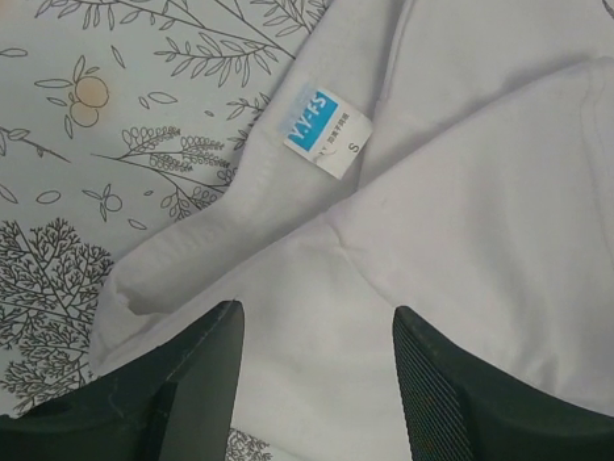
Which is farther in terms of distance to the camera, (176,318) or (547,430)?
(176,318)

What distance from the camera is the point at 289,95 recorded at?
0.189m

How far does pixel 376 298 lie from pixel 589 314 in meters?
0.122

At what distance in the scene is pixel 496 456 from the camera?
59 millimetres

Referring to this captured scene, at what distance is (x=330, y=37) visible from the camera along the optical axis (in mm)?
189

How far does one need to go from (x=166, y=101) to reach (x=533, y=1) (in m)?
0.153

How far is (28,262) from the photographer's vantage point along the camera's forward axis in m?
0.174

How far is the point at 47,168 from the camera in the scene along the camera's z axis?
6.68 inches

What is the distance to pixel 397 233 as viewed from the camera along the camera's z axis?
0.678 ft

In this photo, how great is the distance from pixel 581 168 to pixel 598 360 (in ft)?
0.336

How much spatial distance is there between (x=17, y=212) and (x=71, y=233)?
1.7cm

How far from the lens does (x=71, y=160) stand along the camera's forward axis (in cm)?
17.1

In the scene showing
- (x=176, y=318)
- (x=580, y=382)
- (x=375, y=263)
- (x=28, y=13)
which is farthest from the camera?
(x=580, y=382)

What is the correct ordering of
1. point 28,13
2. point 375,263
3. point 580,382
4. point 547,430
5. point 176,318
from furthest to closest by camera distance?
point 580,382
point 375,263
point 176,318
point 28,13
point 547,430

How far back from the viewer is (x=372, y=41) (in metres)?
0.195

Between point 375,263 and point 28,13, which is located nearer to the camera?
point 28,13

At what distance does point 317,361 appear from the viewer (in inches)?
8.10

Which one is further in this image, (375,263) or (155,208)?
(375,263)

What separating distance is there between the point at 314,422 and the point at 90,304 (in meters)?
0.104

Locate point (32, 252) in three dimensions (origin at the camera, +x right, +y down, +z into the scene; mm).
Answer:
(-92, 8, 173)

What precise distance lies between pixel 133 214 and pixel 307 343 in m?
0.081

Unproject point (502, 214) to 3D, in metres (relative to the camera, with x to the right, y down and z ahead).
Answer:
(0.085, -0.007, 0.222)

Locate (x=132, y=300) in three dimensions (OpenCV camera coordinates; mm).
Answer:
(-62, 25, 184)
